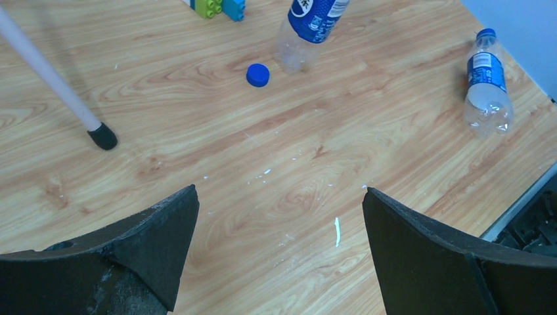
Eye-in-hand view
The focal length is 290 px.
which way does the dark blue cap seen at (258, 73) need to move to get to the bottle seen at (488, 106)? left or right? right
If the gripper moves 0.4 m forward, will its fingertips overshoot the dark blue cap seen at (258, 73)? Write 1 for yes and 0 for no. 1
